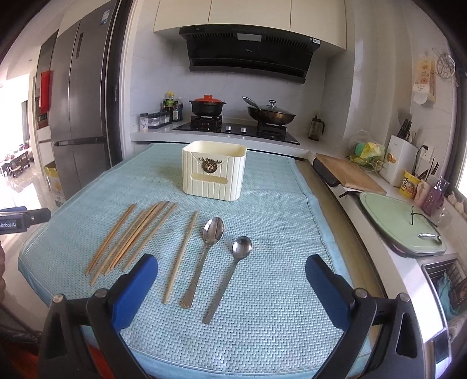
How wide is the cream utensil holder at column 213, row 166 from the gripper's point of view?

Approximately 16.0 cm

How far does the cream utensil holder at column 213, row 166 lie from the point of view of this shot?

Approximately 43.4 cm

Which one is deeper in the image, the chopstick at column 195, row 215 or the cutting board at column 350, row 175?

The cutting board

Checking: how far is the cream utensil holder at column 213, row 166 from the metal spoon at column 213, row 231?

Approximately 16.5 cm

